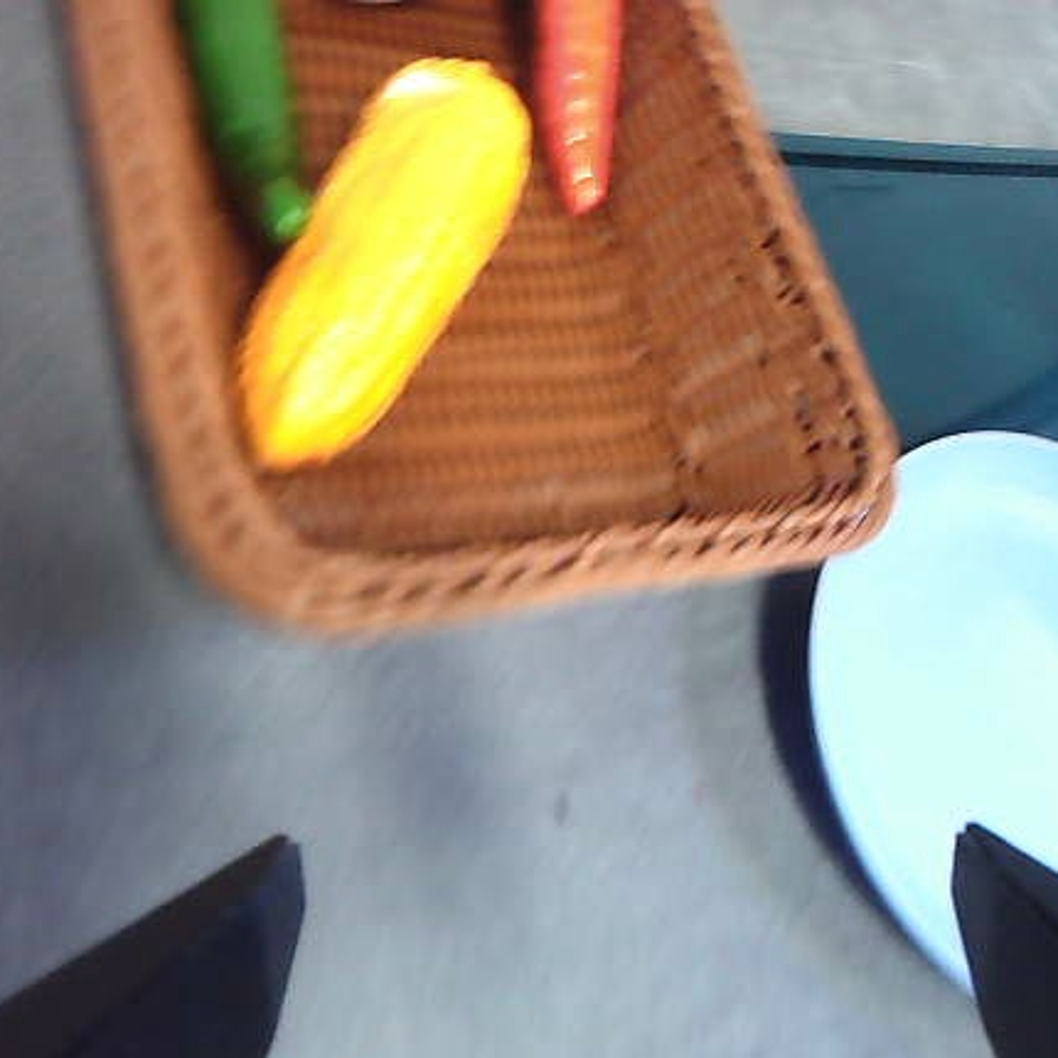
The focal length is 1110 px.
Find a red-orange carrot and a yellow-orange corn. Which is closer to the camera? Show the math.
Red-orange carrot: pixel (581, 141), depth: about 36.7 cm
Yellow-orange corn: pixel (419, 198), depth: about 29.6 cm
Compare the depths: 29.6 < 36.7
Closer to the camera: yellow-orange corn
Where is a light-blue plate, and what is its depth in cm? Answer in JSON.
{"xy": [1002, 682], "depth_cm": 39.3}
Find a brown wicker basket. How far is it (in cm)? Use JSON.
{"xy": [643, 407], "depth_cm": 36.6}
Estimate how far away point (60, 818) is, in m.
0.26
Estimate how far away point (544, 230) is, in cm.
37.6
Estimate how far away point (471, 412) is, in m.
0.34
